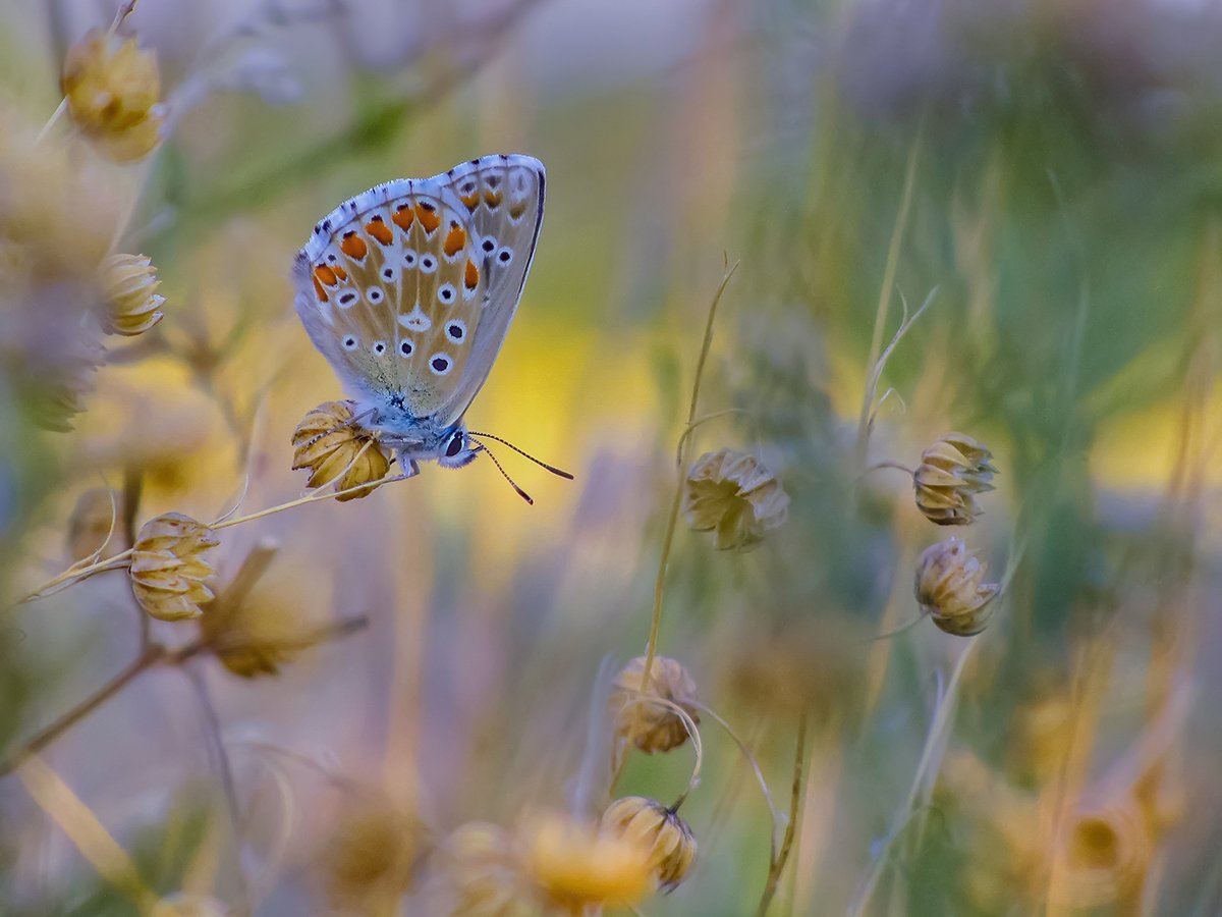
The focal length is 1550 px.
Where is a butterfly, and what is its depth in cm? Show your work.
Pixel: (422, 299)
Endpoints: (380, 438), (468, 161)
Apparent size = sqrt((468 - 380)**2 + (438 - 161)**2) = 291 px
Actual size ~ 1.8 cm
Distance = focal length * actual size / apparent size = 1550 * 1.8 / 291 = 9.6 cm
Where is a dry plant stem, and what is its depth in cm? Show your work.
Pixel: (680, 475)
Endpoints: (644, 684), (728, 265)
Apparent size = sqrt((728 - 644)**2 + (684 - 265)**2) = 427 px
Actual size ~ 2.3 cm
Distance = focal length * actual size / apparent size = 1550 * 2.3 / 427 = 8.3 cm
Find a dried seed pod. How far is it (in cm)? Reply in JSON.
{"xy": [114, 94], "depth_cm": 8.0}
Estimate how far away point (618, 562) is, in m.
0.102
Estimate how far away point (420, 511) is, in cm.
9.7
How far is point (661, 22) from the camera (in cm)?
10.8
